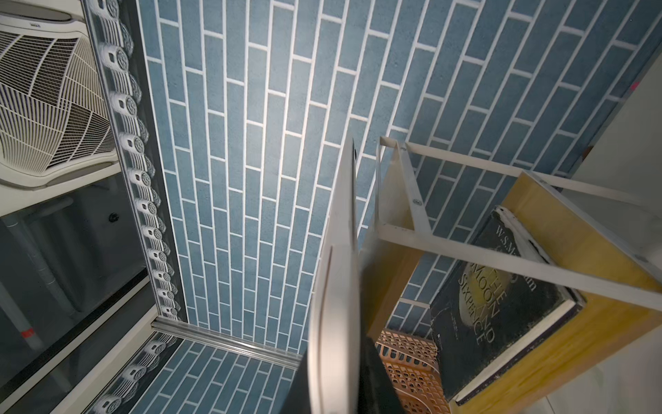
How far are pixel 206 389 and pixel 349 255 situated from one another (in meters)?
0.848

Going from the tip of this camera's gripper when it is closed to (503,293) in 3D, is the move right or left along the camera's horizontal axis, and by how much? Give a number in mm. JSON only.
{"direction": "right", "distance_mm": 201}

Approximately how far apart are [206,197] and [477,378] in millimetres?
610

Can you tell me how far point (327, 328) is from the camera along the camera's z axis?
6.1cm

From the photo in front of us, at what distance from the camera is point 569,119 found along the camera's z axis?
1.341 ft

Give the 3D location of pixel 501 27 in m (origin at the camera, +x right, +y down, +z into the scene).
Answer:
(0.263, -0.275, 0.367)

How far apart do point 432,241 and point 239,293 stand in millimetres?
693

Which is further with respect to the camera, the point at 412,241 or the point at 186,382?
the point at 186,382

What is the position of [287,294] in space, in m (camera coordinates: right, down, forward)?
(-0.140, 0.222, 0.690)

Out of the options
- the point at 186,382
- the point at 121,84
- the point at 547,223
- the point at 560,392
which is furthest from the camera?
the point at 186,382

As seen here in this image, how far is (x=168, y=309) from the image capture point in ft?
2.474

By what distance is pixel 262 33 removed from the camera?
410 mm

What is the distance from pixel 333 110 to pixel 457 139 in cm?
24.4

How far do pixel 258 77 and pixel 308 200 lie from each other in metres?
0.252

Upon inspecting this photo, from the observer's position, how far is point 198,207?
58.5 centimetres

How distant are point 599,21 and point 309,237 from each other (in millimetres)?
616

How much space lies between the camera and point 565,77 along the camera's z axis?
383 millimetres

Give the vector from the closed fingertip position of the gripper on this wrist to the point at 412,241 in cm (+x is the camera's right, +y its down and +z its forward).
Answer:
(5.1, -3.4, 5.8)

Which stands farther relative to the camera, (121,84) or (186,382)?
(186,382)

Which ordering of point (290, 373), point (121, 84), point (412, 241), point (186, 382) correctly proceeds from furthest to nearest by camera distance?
1. point (290, 373)
2. point (186, 382)
3. point (121, 84)
4. point (412, 241)

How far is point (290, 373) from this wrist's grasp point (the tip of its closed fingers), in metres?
0.836

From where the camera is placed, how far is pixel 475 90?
40.8 centimetres

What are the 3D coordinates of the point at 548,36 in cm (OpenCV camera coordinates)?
(33.5, -26.1, 36.4)

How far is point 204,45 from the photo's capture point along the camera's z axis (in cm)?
42.9

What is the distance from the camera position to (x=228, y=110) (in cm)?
47.7

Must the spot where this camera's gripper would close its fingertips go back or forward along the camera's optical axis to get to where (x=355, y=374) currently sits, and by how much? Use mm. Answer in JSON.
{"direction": "back", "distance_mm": 35}

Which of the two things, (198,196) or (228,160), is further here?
(198,196)
